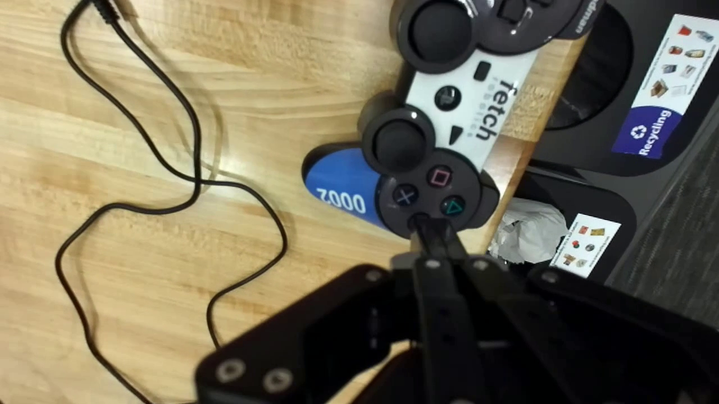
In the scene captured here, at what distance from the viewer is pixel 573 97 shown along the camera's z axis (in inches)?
26.84

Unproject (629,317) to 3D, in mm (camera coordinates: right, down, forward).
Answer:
(67, 28, 102)

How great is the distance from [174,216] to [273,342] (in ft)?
0.656

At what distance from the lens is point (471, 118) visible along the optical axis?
173 millimetres

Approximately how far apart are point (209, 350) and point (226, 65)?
0.717ft

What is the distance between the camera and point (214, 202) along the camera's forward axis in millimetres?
254

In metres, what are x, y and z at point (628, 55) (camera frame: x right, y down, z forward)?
(0.396, -0.216, 0.607)

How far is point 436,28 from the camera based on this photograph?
0.487ft

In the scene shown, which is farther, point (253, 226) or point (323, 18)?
point (253, 226)

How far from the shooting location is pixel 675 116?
63.3cm

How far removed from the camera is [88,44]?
0.218 meters

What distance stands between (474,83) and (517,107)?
49 mm

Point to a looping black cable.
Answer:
(198, 152)

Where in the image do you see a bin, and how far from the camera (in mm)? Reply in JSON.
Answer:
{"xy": [587, 146], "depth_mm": 675}

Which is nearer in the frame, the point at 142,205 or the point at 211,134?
the point at 211,134

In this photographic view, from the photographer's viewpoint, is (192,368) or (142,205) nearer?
(142,205)

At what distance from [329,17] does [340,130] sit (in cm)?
5.5

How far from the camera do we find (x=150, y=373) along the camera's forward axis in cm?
33.9

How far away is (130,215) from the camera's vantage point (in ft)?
0.880
